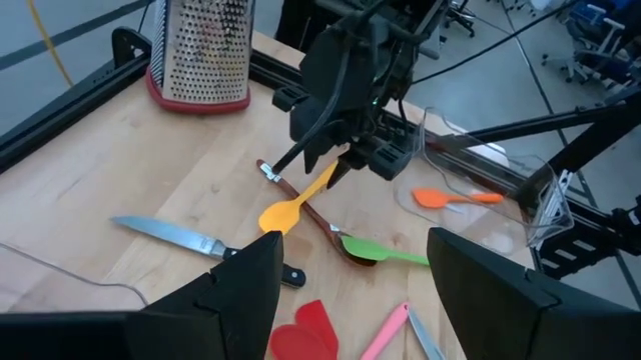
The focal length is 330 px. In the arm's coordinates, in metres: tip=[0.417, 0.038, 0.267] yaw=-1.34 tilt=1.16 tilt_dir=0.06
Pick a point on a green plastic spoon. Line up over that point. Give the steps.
Green plastic spoon: pixel (362, 248)
Spot straight below the gripper: below the image
Offset right in the image: about 0.131 m
Offset up in the image: about 0.174 m
Image right, in the arm's axes = (cos(yaw), sin(yaw)) = (cos(-1.34), sin(-1.34)) = (0.229, -0.973)
Image up, in the arm's axes = (-sin(yaw), cos(yaw)) = (0.973, 0.229)
Move = offset right * image right + offset up * image up = 0.131 * (0.229, -0.973) + 0.174 * (0.973, 0.229) = (0.199, -0.088) m
Target = tip + move = (0.417, 0.038) + (0.199, -0.088) = (0.616, -0.050) m
Length of the move = sqrt(0.199^2 + (-0.088)^2) = 0.218 m
Lined up to begin with (within 0.02 m)? 0.218 >= 0.02, so no
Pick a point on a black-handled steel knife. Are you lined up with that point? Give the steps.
Black-handled steel knife: pixel (203, 244)
Spot straight below the gripper: below the image
Offset right in the image: about -0.062 m
Offset up in the image: about 0.144 m
Image right, in the arm's axes = (cos(yaw), sin(yaw)) = (cos(-1.34), sin(-1.34)) = (0.229, -0.973)
Image up, in the arm's axes = (-sin(yaw), cos(yaw)) = (0.973, 0.229)
Move = offset right * image right + offset up * image up = -0.062 * (0.229, -0.973) + 0.144 * (0.973, 0.229) = (0.126, 0.093) m
Target = tip + move = (0.417, 0.038) + (0.126, 0.093) = (0.543, 0.131) m
Length of the move = sqrt(0.126^2 + 0.093^2) = 0.157 m
Lined up (within 0.02 m)? 0.157 >= 0.02, so no
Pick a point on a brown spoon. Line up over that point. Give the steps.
Brown spoon: pixel (333, 231)
Spot straight below the gripper: below the image
Offset right in the image: about 0.095 m
Offset up in the image: about 0.200 m
Image right, in the arm's axes = (cos(yaw), sin(yaw)) = (cos(-1.34), sin(-1.34)) = (0.229, -0.973)
Image up, in the arm's axes = (-sin(yaw), cos(yaw)) = (0.973, 0.229)
Move = offset right * image right + offset up * image up = 0.095 * (0.229, -0.973) + 0.200 * (0.973, 0.229) = (0.216, -0.047) m
Target = tip + move = (0.417, 0.038) + (0.216, -0.047) = (0.633, -0.009) m
Length of the move = sqrt(0.216^2 + (-0.047)^2) = 0.221 m
Lined up to begin with (within 0.02 m)? 0.221 >= 0.02, so no
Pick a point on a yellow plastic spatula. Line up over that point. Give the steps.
Yellow plastic spatula: pixel (278, 218)
Spot straight below the gripper: below the image
Offset right in the image: about 0.017 m
Offset up in the image: about 0.191 m
Image right, in the arm's axes = (cos(yaw), sin(yaw)) = (cos(-1.34), sin(-1.34)) = (0.229, -0.973)
Image up, in the arm's axes = (-sin(yaw), cos(yaw)) = (0.973, 0.229)
Move = offset right * image right + offset up * image up = 0.017 * (0.229, -0.973) + 0.191 * (0.973, 0.229) = (0.190, 0.027) m
Target = tip + move = (0.417, 0.038) + (0.190, 0.027) = (0.607, 0.065) m
Length of the move = sqrt(0.190^2 + 0.027^2) = 0.192 m
Lined up to begin with (within 0.02 m)? 0.192 >= 0.02, so no
